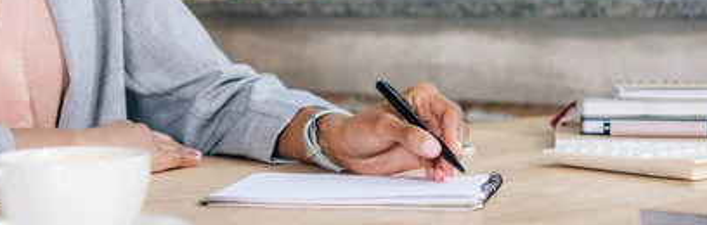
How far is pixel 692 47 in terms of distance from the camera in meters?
2.18

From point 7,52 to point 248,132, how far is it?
11.9 inches

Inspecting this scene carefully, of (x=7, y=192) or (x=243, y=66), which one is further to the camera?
(x=243, y=66)

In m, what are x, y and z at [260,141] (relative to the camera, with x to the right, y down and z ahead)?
(-0.11, 0.03, 1.45)

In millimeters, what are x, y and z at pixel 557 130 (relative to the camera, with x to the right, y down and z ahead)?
(254, 23, 1603)

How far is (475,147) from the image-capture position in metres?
1.52

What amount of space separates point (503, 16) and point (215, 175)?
114cm

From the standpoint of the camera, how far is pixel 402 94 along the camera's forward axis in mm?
1327

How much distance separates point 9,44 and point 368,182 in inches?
21.8

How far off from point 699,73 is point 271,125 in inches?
38.6

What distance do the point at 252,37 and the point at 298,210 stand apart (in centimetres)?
167

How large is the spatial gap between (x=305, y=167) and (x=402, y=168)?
0.56ft

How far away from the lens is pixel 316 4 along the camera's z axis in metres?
2.53

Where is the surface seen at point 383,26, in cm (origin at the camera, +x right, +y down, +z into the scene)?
(6, -17, 251)

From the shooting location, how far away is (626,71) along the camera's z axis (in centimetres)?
224

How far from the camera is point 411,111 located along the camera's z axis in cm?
125

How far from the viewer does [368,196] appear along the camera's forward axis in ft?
3.49

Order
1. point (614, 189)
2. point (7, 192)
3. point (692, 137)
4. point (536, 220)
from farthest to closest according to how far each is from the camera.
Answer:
point (692, 137), point (614, 189), point (536, 220), point (7, 192)

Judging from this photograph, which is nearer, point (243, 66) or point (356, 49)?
point (243, 66)

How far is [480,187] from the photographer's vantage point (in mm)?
1093

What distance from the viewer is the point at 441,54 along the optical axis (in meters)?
2.45

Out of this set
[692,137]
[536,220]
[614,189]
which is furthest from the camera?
[692,137]

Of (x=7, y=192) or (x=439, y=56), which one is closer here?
(x=7, y=192)
